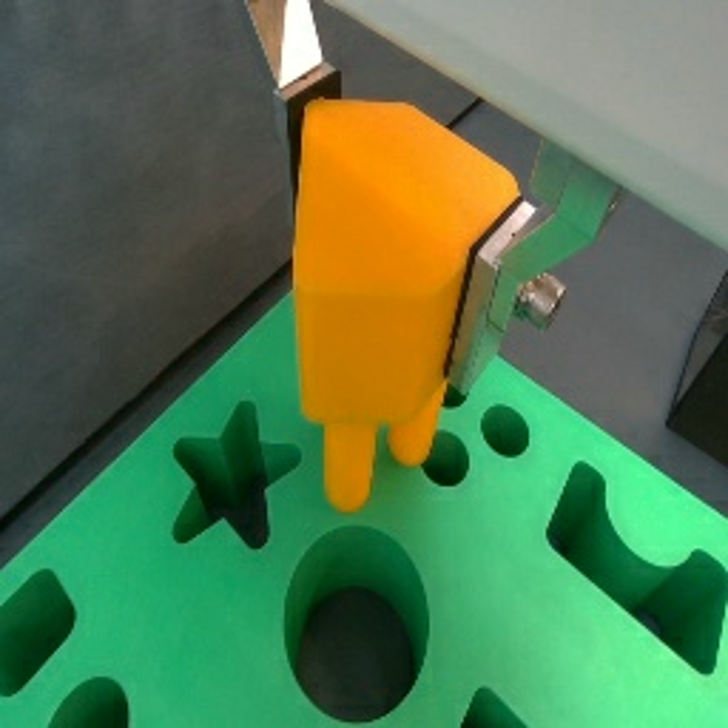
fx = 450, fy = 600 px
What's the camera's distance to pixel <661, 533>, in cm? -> 17.7 cm from the camera.
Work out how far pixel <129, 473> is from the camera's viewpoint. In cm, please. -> About 18.8 cm from the camera.
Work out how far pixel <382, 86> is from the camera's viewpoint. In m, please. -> Pixel <382, 86> sits about 0.393 m away.
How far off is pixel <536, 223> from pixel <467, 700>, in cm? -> I get 11.7 cm.
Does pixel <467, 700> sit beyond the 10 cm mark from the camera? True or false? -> True.
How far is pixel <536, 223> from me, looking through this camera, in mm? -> About 101 mm from the camera.
